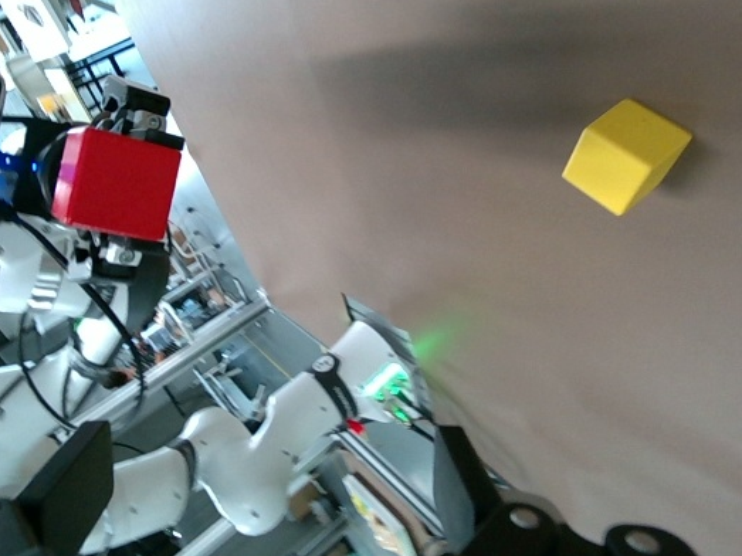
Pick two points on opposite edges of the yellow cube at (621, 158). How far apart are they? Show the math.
Physical size ~ 7.0 cm
Endpoints: (593, 200), (655, 110)
Size in pixels = sqrt((655 - 593)**2 + (200 - 110)**2) = 109 px
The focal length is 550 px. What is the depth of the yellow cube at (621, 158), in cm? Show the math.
Distance = focal length * physical size / size in pixels = 550 * 7.0 / 109 = 35.3 cm
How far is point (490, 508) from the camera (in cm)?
11.2
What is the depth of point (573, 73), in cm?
40.2
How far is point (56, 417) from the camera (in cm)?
55.1
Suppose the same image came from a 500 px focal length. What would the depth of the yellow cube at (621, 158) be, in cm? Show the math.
Distance = focal length * physical size / size in pixels = 500 * 7.0 / 109 = 32.1 cm
